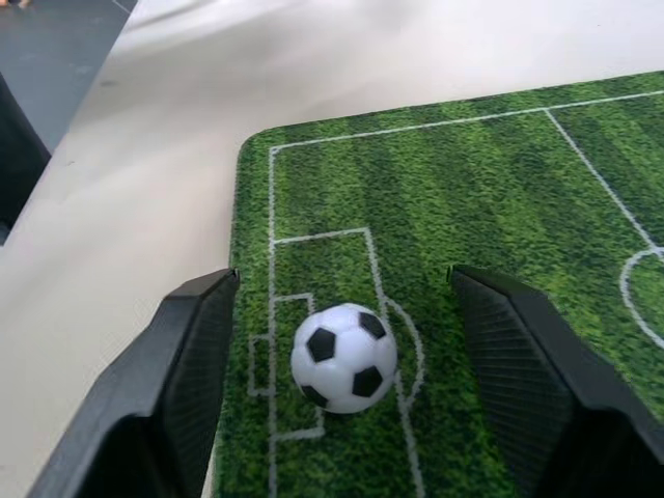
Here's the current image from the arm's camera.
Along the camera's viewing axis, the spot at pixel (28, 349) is 11.9 cm out.
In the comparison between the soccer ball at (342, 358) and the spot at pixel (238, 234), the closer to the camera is the soccer ball at (342, 358).
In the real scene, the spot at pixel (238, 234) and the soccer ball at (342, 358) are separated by 6.3 cm, point to point.
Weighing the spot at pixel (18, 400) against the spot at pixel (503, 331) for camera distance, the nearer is the spot at pixel (503, 331).
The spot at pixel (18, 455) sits 10.0 cm from the camera.
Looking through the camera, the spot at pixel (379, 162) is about 14.4 cm away.
